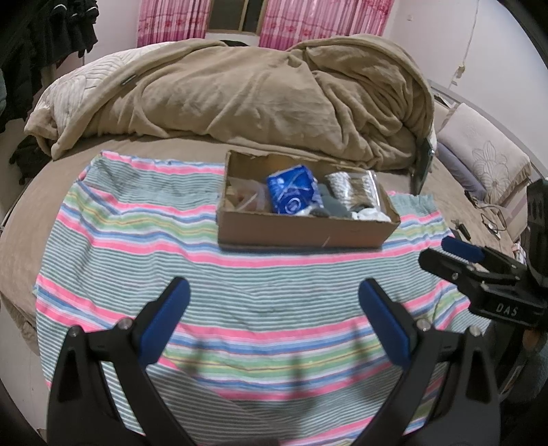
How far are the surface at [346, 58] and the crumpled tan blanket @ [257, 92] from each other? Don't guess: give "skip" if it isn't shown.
10.7 in

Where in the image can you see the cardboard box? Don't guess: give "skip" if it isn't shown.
[301, 234]

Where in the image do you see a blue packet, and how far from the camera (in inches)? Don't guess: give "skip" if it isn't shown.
[293, 191], 10.1 in

